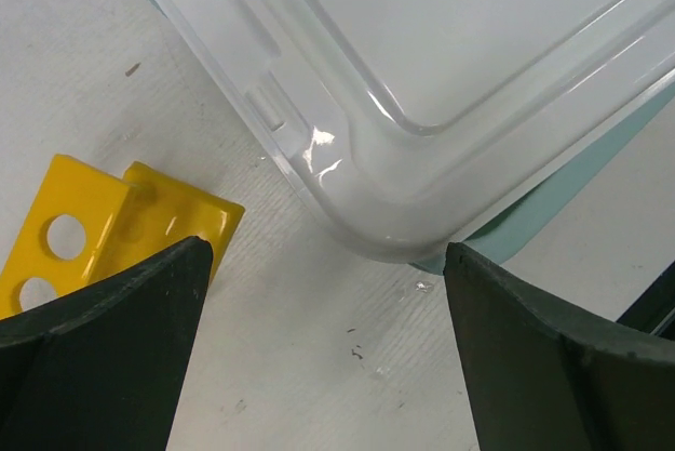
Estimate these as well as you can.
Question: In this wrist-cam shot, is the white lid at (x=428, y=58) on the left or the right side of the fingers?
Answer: right

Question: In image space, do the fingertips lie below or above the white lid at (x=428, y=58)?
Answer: below

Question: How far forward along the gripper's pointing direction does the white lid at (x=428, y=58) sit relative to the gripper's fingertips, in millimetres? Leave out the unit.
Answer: 52

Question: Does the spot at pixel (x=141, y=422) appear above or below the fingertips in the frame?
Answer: below

